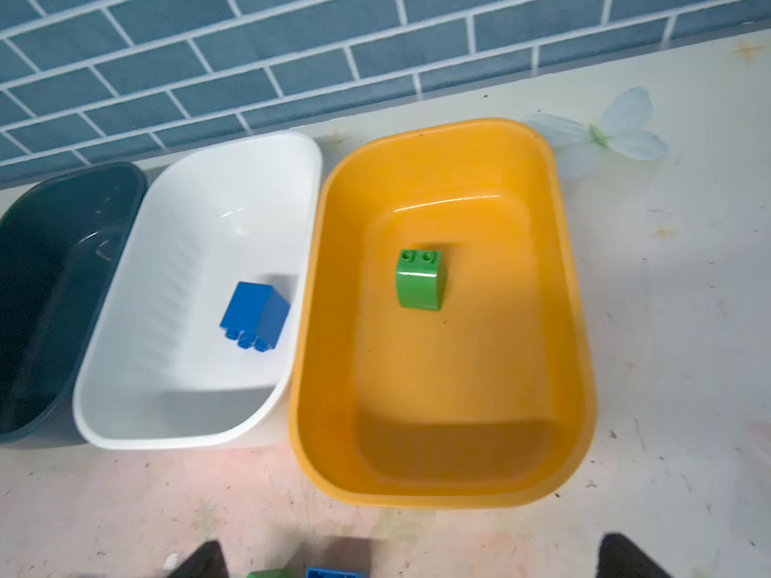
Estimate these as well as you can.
the way the yellow tub at x=574, y=326 has to move sideways to be horizontally centred in the shot: left.
To place the single green brick at x=420, y=280 at the yellow tub at x=574, y=326, the robot would have to move it horizontally to the right in the image.
